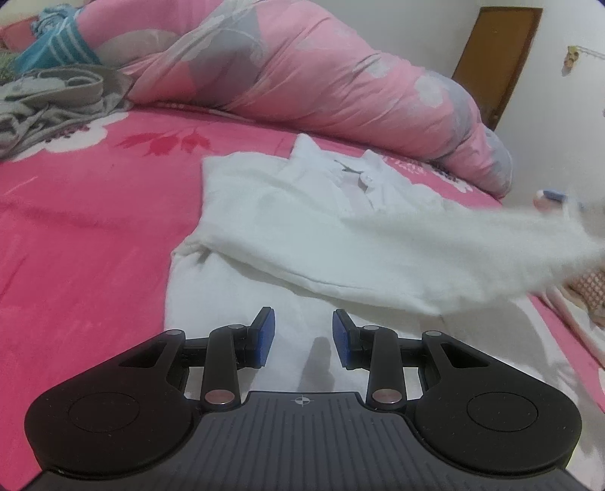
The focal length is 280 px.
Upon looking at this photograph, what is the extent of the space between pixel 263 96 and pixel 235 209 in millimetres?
317

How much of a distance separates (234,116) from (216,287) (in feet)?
1.372

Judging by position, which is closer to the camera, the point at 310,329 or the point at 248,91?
the point at 310,329

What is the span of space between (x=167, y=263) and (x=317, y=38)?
1.536 feet

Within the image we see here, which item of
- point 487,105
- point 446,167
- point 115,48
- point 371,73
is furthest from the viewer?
point 487,105

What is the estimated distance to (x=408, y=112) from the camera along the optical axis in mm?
523

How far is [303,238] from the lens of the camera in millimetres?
199

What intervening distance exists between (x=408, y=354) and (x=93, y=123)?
0.478 m

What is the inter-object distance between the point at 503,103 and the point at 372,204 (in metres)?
2.000

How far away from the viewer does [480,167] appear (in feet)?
2.447

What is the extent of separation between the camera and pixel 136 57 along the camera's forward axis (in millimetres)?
343

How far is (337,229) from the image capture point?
21.5 centimetres

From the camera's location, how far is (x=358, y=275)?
180mm

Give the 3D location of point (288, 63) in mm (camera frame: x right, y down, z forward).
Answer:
(-27, -314, 405)

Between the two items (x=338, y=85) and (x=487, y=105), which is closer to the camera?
(x=338, y=85)

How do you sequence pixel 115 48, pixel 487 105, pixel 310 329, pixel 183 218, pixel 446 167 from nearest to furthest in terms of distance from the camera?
pixel 310 329
pixel 183 218
pixel 115 48
pixel 446 167
pixel 487 105

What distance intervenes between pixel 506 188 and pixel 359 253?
3.212ft

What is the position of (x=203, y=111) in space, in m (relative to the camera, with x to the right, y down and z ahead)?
(-0.187, -0.254, 0.456)

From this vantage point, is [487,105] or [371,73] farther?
[487,105]

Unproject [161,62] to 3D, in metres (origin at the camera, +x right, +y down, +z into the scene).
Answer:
(-0.235, -0.306, 0.346)

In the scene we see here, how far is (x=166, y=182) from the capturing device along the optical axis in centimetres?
25.6

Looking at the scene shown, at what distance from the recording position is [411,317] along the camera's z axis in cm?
17.7

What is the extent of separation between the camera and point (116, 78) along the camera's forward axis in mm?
326
